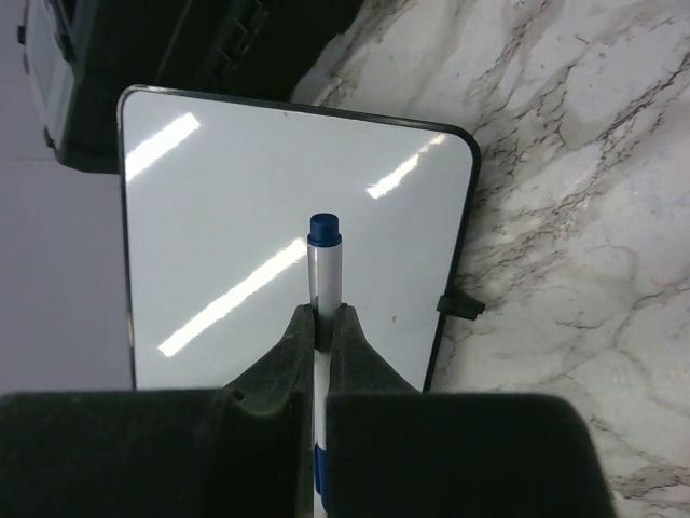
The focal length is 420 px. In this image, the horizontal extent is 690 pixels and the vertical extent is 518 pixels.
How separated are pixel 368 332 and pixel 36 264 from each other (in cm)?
63.8

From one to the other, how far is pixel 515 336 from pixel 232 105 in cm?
28.3

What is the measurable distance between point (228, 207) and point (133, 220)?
9.9cm

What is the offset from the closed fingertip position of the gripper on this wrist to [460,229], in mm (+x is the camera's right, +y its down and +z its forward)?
(89, -43, 163)

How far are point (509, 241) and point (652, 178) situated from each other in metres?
0.098

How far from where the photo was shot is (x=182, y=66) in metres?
0.352

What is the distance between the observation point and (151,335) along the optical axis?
1.368 ft

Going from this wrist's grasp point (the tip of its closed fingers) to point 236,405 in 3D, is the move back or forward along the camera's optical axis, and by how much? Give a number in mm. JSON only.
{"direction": "back", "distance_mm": 114}

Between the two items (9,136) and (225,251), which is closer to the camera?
(225,251)

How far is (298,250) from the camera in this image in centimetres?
34.9

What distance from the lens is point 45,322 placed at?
67.8 cm

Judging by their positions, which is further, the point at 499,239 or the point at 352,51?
the point at 352,51

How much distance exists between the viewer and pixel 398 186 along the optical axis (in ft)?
1.030

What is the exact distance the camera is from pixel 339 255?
0.136 metres

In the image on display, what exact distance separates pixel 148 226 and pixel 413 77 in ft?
0.875

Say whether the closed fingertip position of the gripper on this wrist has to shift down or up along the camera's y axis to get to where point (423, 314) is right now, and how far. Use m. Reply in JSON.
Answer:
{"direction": "down", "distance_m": 0.023}

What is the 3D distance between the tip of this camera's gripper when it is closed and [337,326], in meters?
0.023

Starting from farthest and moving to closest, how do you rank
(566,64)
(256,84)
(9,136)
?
(9,136)
(256,84)
(566,64)

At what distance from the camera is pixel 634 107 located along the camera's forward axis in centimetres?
25.2

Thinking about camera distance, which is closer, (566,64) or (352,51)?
(566,64)

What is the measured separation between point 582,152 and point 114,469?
31.1 centimetres

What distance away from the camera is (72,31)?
0.331 meters

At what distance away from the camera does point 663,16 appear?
0.779ft

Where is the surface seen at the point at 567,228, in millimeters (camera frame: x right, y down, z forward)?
(151, -23, 289)

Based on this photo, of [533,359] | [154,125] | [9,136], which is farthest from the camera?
[9,136]

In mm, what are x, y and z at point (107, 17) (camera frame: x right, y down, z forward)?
(-171, -173, 298)

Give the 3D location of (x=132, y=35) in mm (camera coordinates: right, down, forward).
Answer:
(-163, -170, 315)
